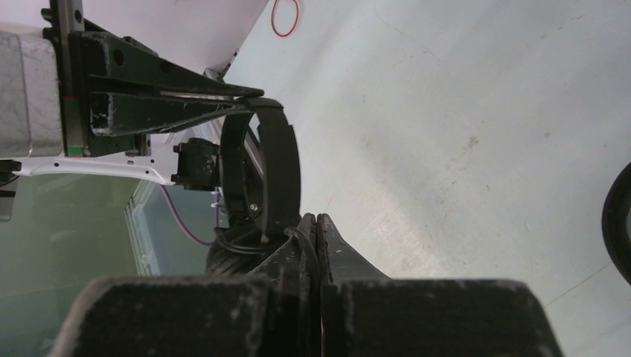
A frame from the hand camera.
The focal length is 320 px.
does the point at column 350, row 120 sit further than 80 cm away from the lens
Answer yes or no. no
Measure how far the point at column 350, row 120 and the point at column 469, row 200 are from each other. 20.6 cm
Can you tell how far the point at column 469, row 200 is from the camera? 36.8 cm
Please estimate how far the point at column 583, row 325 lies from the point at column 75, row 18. 44.6 cm
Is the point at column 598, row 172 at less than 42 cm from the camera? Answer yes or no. yes
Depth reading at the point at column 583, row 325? 29.4 cm
